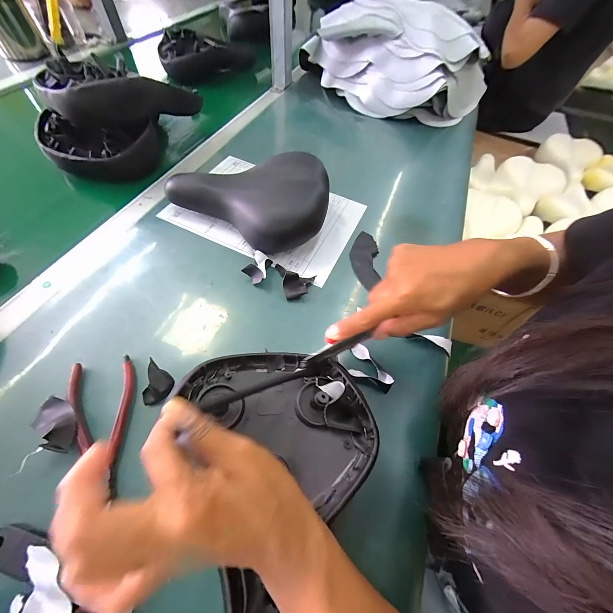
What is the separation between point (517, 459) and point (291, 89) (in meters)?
0.903

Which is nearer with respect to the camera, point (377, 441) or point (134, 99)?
point (377, 441)

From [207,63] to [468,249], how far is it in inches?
34.45

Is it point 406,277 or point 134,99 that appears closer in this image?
point 406,277

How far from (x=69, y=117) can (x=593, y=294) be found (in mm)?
642

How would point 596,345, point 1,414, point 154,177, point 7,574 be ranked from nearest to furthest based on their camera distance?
point 596,345 < point 7,574 < point 1,414 < point 154,177

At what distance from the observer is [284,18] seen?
597 millimetres

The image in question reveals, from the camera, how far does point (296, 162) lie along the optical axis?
1.376 ft

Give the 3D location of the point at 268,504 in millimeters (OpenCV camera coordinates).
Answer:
(-21, 112, 152)

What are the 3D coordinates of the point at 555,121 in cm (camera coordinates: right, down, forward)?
(118.7, -88.6, 128.0)

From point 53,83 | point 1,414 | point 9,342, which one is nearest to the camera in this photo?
point 1,414

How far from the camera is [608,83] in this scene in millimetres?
1734

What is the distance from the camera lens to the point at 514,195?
81.2 centimetres

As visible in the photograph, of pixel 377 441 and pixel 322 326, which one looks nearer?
pixel 377 441

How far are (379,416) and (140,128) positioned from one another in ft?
1.961

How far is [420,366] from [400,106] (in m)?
0.646

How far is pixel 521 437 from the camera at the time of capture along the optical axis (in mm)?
162

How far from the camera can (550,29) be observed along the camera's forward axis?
0.860 metres

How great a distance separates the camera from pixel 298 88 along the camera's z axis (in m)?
0.741

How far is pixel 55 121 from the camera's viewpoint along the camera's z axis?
0.447m

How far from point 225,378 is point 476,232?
2.464 feet

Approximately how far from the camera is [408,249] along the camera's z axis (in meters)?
0.241

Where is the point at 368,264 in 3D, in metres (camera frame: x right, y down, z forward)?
(0.095, -0.064, 0.413)
